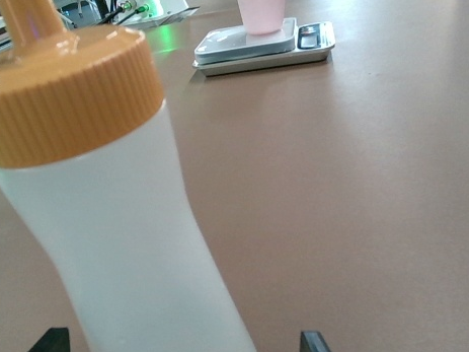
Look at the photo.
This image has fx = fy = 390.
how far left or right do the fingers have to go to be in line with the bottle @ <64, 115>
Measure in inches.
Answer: left: 0.9 inches
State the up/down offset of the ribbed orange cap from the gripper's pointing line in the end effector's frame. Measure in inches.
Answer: up: 3.5 inches
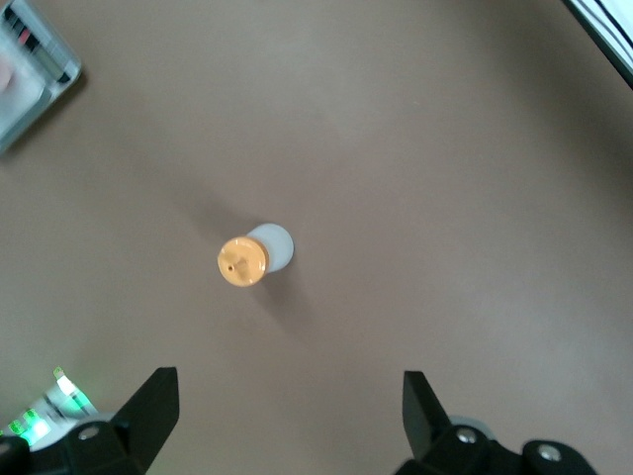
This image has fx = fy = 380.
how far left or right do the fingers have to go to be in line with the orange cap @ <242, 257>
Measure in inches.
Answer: left: 2.6 inches
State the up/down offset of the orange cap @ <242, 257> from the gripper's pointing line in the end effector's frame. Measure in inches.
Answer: up: 0.5 inches
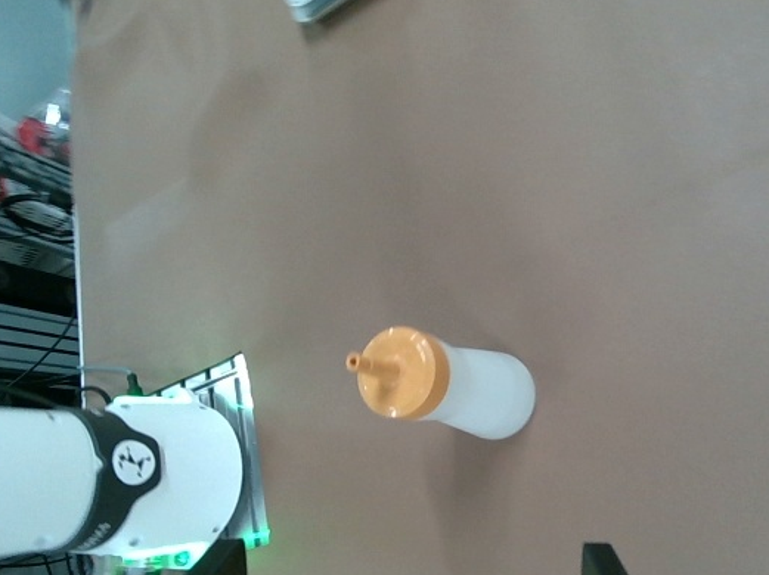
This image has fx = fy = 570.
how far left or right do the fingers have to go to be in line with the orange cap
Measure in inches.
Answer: left: 0.7 inches
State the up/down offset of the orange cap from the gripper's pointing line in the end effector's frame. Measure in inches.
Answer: up: 1.1 inches
